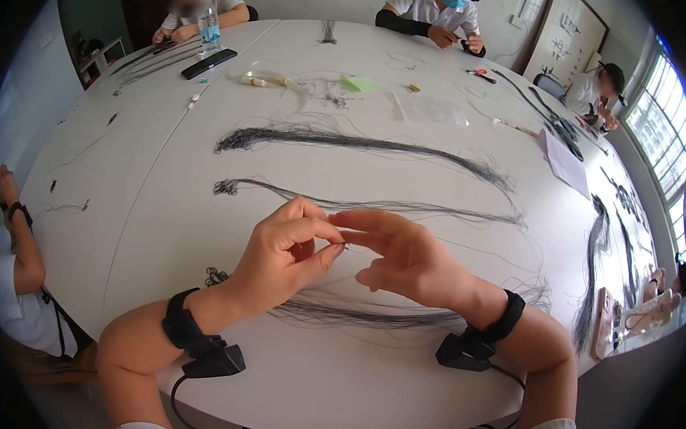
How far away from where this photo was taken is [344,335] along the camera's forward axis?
0.237 meters

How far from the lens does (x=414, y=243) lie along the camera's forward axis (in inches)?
7.69

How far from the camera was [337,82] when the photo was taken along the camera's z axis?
440mm

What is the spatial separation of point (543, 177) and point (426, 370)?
477mm

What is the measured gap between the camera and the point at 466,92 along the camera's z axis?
1.658 feet

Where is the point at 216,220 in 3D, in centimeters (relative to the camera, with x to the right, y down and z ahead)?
(-16.9, 0.9, 28.4)

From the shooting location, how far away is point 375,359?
22.3cm

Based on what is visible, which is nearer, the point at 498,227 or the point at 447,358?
the point at 447,358

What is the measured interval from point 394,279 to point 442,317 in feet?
0.405

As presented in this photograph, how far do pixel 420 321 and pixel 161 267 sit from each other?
336 millimetres

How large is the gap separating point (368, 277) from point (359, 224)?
1.98 inches

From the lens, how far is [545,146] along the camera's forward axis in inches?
17.46

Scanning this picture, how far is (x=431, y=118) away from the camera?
0.416 metres

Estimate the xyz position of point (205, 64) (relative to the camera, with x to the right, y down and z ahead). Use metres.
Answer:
(-0.400, -0.436, 0.501)

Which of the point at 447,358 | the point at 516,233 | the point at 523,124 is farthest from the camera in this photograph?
the point at 523,124

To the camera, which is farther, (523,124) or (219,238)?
(523,124)

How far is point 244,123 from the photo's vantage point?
0.364m

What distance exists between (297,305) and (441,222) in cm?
21.8

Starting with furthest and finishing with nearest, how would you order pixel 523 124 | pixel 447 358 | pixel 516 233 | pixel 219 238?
pixel 523 124
pixel 516 233
pixel 219 238
pixel 447 358

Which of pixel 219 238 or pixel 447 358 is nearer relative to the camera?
pixel 447 358

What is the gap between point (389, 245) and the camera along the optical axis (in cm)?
23.3

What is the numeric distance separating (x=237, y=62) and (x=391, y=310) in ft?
2.223

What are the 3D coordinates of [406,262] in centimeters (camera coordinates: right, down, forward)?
(5.6, 4.2, 20.0)
